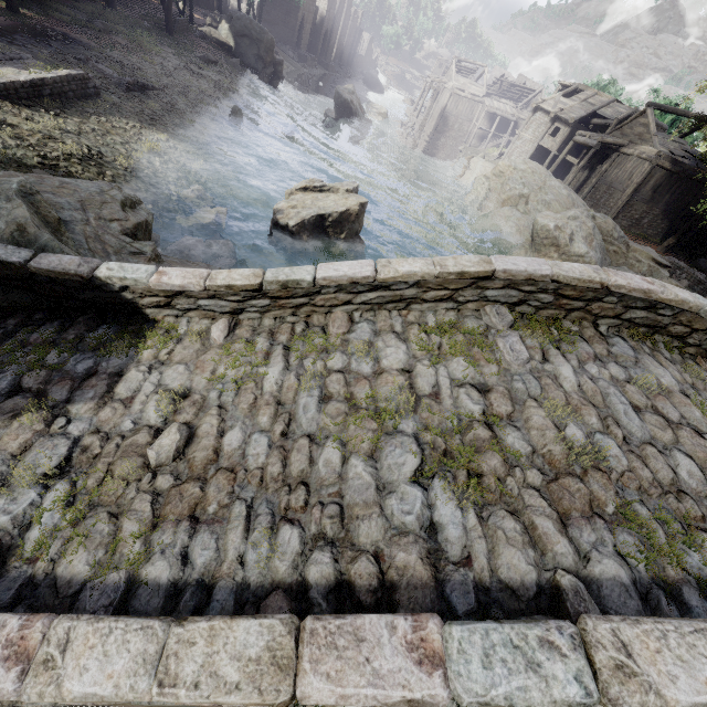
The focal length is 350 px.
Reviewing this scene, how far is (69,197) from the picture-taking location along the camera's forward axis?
657cm

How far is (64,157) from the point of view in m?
8.79

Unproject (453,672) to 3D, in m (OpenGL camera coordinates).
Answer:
(0.48, -1.54, -1.71)

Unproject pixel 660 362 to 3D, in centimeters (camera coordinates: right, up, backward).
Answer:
(403, -12, -464)

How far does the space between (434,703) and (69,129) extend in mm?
14187

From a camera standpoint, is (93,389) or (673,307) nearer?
(93,389)

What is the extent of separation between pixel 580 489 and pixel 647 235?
3695 cm

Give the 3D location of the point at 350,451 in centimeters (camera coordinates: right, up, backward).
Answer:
(-3, -92, -331)

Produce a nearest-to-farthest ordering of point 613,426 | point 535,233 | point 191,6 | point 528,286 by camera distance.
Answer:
point 613,426 < point 528,286 < point 535,233 < point 191,6

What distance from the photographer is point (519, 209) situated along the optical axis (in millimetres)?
25469

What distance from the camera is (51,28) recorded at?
14430 millimetres

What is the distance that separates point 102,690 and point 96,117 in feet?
48.9

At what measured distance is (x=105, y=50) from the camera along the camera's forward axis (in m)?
15.7

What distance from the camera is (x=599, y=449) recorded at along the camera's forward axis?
334 centimetres

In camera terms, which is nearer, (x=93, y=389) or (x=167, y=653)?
(x=167, y=653)

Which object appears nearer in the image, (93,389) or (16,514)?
(16,514)

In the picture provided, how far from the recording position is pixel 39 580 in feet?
8.77

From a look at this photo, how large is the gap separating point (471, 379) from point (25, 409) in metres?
4.65

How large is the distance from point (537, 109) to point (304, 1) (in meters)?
33.2

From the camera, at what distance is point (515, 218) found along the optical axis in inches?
891

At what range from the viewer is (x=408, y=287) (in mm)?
4500

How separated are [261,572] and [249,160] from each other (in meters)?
17.7

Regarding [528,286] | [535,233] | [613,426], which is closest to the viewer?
[613,426]
